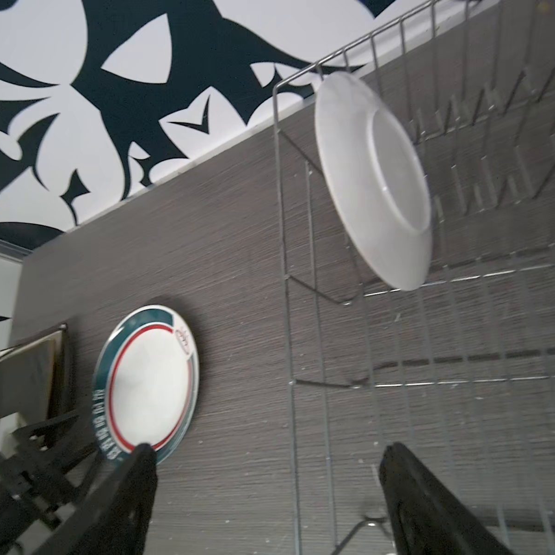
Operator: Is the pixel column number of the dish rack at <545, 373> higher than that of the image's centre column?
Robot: yes
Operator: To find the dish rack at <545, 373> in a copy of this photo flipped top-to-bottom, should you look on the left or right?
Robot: right
